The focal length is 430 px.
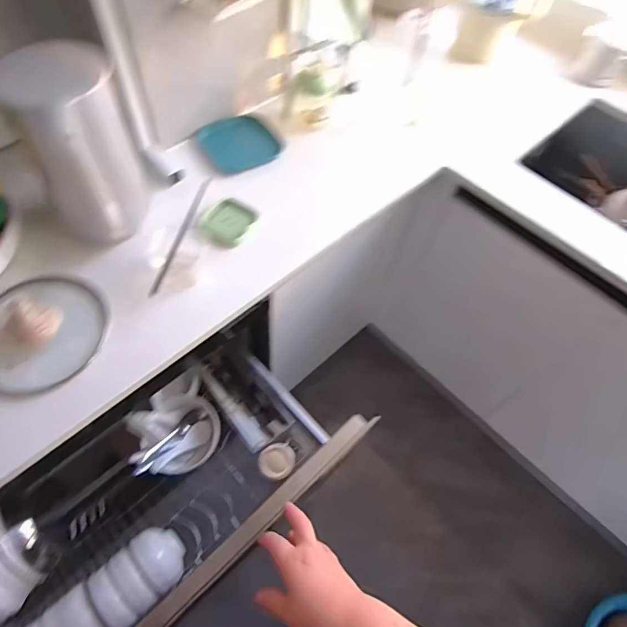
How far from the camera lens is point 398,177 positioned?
85.8cm

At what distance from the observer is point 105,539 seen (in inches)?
31.54

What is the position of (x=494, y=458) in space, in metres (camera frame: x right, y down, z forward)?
(0.557, 0.449, 1.345)

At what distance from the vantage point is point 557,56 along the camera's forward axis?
1.078 metres

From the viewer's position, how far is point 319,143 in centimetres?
83.7

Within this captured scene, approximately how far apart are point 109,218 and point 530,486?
4.404 feet

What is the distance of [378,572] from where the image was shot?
52.78 inches

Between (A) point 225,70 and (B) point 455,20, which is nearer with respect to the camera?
(A) point 225,70

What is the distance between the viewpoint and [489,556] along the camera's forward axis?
1311 mm

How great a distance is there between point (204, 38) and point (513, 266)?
853 millimetres

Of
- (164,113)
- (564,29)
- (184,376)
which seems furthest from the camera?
(564,29)

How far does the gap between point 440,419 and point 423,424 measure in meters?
0.057

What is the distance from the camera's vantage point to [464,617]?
1.281 metres

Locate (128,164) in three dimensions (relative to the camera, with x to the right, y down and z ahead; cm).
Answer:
(-27.9, -22.2, 62.8)

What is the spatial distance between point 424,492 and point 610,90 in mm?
1209

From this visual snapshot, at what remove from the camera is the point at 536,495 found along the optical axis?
4.230 feet

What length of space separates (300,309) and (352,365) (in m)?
0.540

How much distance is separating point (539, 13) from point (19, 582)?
4.931ft

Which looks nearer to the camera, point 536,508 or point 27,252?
point 27,252

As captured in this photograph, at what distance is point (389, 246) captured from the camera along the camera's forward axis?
114.6 centimetres

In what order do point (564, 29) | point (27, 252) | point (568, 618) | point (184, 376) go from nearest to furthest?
point (27, 252)
point (184, 376)
point (564, 29)
point (568, 618)

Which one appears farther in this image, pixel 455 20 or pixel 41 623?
pixel 455 20

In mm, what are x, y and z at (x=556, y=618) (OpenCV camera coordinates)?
(668, 841, 1202)
